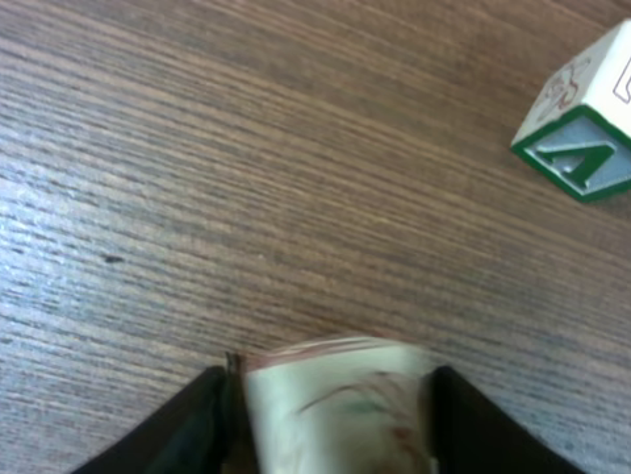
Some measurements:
Please determine whether the spot at (402, 152) is closer to the camera than the spot at (191, 429). Yes or no? -> No
Estimate the camera's range to the spot at (270, 177). -> 113 mm
What distance is the spot at (492, 62) from the camera at? -> 132 mm
How far back from the lens is the spot at (368, 327)? -> 110 mm
What's the distance between the spot at (402, 152) and the spot at (492, 62)? -> 45 mm
What distance is the spot at (168, 224) from the camera at? -> 107 mm
Please give distance of the spot at (270, 177) from the spot at (281, 102). -> 22 mm
Quick one: depth of the spot at (281, 102)? -> 117 mm
